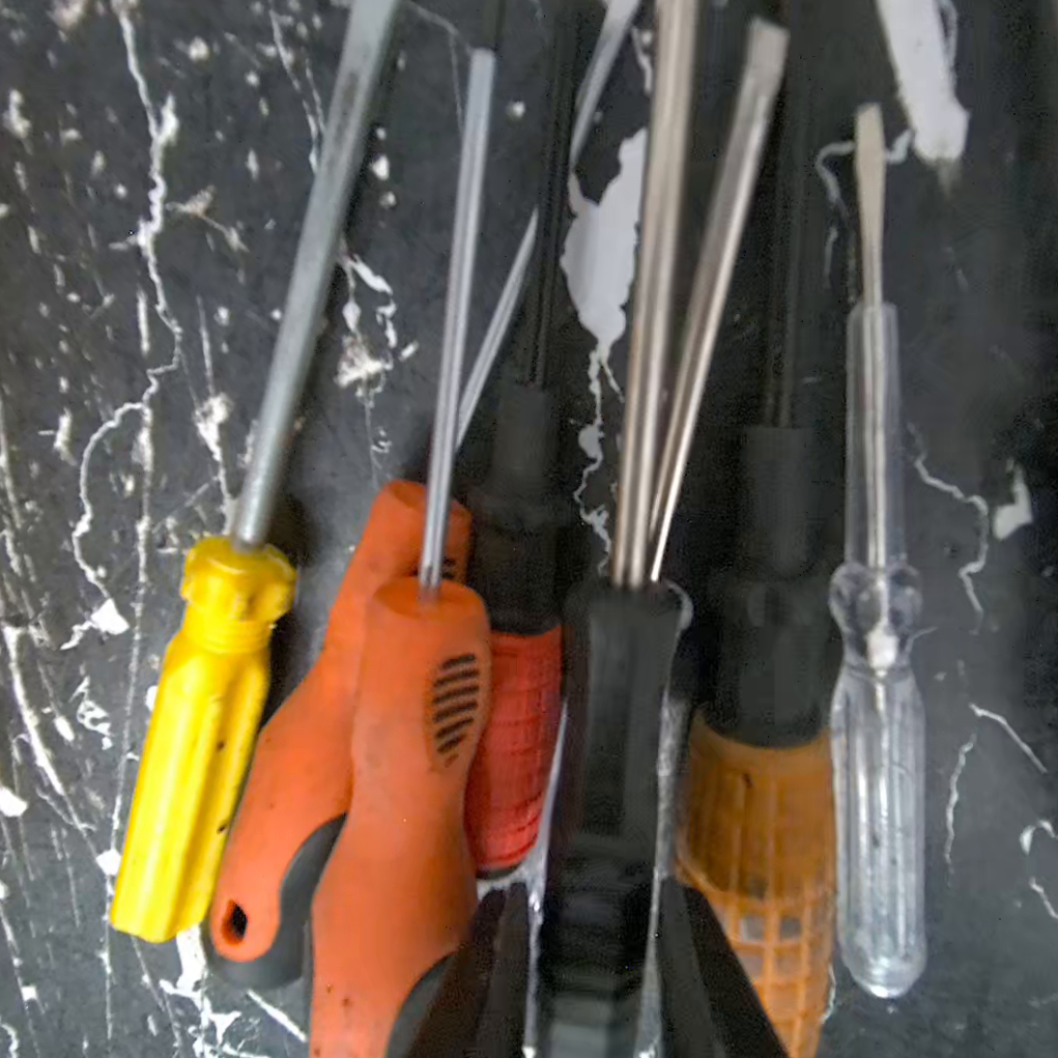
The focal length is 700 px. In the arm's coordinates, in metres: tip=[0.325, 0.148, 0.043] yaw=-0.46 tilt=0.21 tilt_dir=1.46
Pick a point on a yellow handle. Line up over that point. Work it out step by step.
Yellow handle: pixel (193, 753)
Spot straight below the gripper: (601, 925)
Offset right in the picture ≈ -0.067 m
Offset up in the picture ≈ 0.013 m
Picture right, in the arm's axes = (cos(yaw), sin(yaw)) = (cos(-0.46), sin(-0.46)) = (0.896, -0.444)
Picture up, in the arm's axes = (-sin(yaw), cos(yaw)) = (0.444, 0.896)
Move = offset right · picture right + offset up · picture up = -0.067 · (0.896, -0.444) + 0.013 · (0.444, 0.896) = (-0.054, 0.041) m
Target = tip + move = (0.325, 0.148) + (-0.054, 0.041) = (0.271, 0.189) m
Distance to move = √((-0.054)² + 0.041²) = 0.068 m
Already lined up (within 0.02 m)? 0.068 ≥ 0.02, so no
